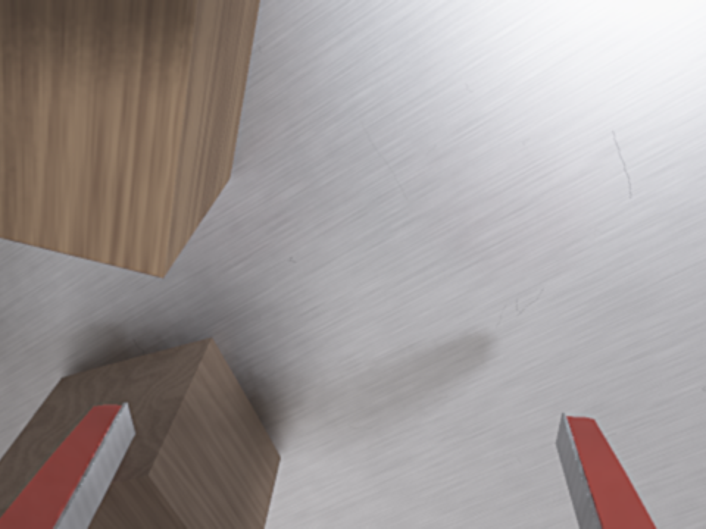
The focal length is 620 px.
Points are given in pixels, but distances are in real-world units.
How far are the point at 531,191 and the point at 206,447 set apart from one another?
10.0cm

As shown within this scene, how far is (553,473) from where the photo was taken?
0.618 ft

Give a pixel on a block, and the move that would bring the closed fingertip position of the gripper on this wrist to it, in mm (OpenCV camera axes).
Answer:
[171, 456], offset (-38, 9, 8)

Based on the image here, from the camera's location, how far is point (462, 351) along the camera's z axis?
0.551 feet

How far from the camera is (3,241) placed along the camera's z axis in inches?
6.36

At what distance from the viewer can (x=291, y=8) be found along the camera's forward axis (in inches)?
5.05

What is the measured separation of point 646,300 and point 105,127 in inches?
5.18

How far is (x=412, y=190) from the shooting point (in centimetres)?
14.6

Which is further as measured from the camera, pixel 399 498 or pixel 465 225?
pixel 399 498

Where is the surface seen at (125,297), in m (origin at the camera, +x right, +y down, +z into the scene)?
(-0.060, 0.009, 0.167)

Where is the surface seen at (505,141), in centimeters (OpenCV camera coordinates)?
(3.5, -2.8, 13.8)

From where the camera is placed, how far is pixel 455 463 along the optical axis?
18.9cm

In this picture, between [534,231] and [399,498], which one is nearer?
[534,231]

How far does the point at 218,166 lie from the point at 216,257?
0.036 meters

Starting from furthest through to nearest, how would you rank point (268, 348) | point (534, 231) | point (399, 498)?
point (399, 498)
point (268, 348)
point (534, 231)

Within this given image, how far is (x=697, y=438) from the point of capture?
0.177 m

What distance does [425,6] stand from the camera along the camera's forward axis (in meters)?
0.126

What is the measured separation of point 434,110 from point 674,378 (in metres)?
0.102
